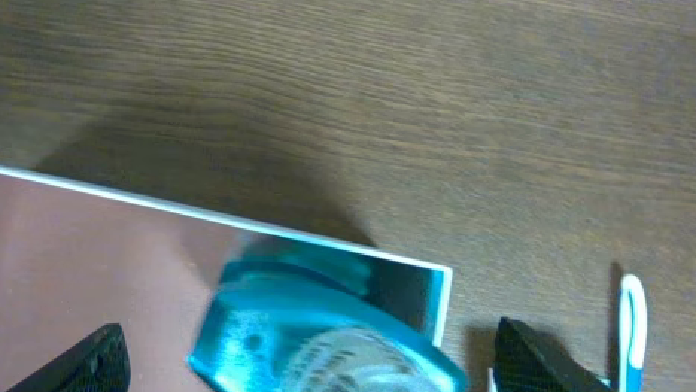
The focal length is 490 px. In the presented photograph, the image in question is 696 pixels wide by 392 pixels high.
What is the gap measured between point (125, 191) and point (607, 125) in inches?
11.02

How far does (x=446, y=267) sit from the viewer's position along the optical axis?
0.894 ft

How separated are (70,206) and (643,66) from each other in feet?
1.124

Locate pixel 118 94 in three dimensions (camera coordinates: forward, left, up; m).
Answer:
(0.245, 0.123, 0.054)

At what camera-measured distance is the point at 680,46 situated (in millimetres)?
318

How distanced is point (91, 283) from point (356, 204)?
146 millimetres

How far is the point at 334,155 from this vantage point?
268 mm

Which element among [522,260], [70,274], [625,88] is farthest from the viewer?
[625,88]

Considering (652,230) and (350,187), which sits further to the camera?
(652,230)

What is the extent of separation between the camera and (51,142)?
23.7 cm

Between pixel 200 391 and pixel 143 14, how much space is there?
0.204m

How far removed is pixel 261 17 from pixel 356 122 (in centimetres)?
8.0

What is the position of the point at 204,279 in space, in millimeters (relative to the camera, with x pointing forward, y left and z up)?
(250, 76, -44)

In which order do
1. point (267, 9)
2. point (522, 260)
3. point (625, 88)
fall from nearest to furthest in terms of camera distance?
point (267, 9) → point (522, 260) → point (625, 88)

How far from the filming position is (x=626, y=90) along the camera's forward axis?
30.8 centimetres

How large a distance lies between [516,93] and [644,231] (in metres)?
0.112

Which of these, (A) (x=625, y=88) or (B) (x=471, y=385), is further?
(A) (x=625, y=88)

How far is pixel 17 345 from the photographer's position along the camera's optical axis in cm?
23.0

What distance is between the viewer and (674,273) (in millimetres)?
307

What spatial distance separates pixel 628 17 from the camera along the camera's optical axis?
312 millimetres

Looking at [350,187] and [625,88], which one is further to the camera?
[625,88]

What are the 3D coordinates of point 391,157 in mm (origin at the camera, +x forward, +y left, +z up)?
(275, -23, 22)

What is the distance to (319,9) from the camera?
271mm
